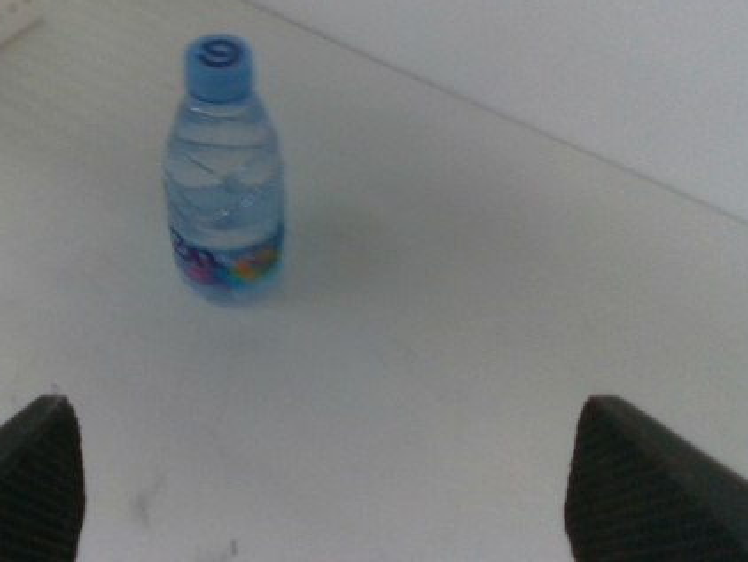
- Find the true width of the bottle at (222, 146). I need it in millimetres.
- 58 millimetres.
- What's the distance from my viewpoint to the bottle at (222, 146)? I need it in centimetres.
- 37.6 centimetres.
